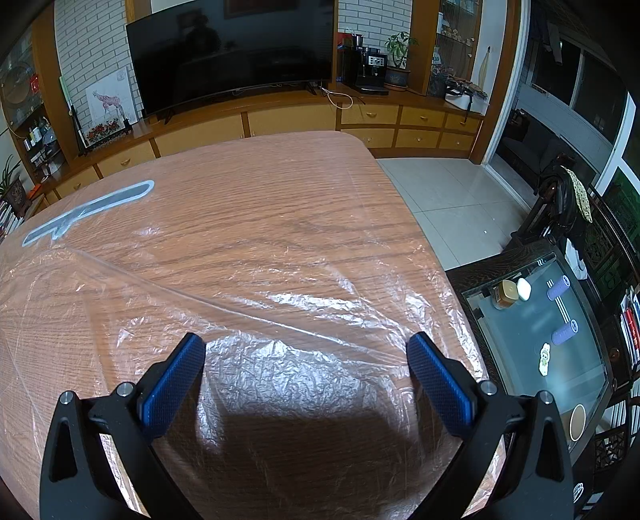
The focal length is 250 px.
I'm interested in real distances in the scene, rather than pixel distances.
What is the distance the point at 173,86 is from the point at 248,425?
169.9 cm

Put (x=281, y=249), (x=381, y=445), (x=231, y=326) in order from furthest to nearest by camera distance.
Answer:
1. (x=281, y=249)
2. (x=231, y=326)
3. (x=381, y=445)

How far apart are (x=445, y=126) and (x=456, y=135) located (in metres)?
0.194

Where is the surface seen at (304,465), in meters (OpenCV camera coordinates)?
(-0.002, 0.089, 0.087)

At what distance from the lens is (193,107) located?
122.2cm

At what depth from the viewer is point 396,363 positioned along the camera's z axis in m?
0.115

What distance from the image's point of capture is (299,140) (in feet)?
0.768

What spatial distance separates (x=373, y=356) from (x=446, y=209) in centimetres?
159.8

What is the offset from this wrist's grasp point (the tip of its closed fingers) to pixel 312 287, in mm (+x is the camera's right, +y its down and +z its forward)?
(1, -27, 3)

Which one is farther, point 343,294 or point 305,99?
point 305,99

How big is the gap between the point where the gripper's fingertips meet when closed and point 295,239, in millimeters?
60

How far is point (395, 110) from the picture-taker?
1385 millimetres

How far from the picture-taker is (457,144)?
1.718 metres

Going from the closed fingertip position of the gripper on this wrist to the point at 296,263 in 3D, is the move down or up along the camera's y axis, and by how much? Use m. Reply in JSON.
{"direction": "up", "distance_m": 0.041}

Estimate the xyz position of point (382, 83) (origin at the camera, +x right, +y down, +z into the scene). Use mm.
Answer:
(522, -1320, 1315)

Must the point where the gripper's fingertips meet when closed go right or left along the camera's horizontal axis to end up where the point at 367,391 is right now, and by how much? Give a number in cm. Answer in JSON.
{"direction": "right", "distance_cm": 2.8}

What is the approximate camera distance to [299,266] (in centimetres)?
13.9

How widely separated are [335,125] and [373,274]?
1597 mm

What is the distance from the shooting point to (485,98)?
1314 mm

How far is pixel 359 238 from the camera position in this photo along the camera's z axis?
0.153 m

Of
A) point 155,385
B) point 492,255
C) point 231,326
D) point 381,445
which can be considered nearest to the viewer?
point 155,385

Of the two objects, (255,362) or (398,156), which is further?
(398,156)

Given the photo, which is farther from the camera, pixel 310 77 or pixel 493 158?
pixel 493 158

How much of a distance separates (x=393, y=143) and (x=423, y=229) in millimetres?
812

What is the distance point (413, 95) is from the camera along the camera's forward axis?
1.492m

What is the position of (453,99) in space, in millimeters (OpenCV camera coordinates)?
(1222, -1444, 1439)

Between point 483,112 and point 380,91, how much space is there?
1082 millimetres
